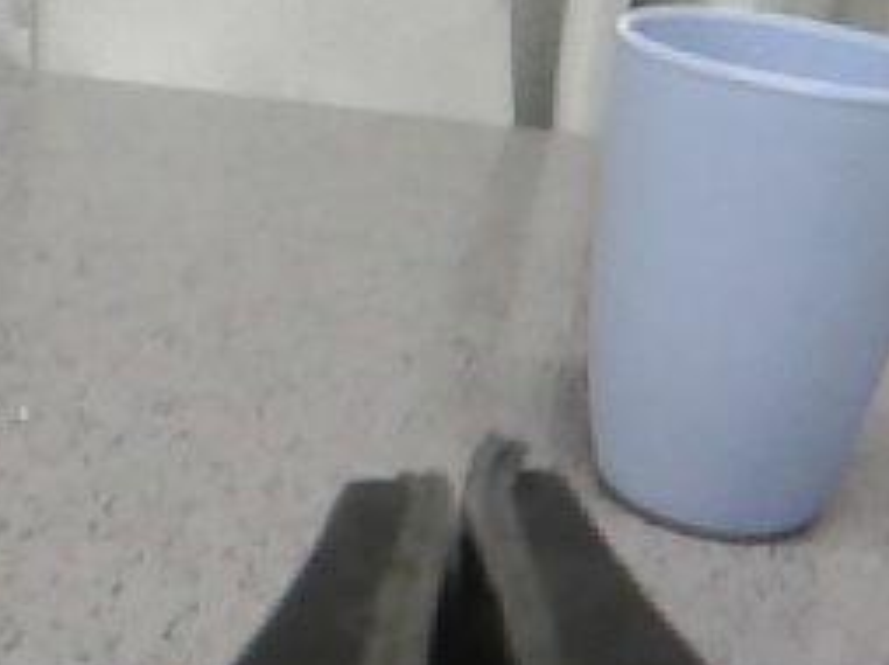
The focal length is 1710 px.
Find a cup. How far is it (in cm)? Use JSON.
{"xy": [778, 145], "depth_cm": 34.3}
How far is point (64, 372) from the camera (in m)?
0.414
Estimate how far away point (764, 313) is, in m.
0.356
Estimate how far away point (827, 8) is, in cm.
73.9
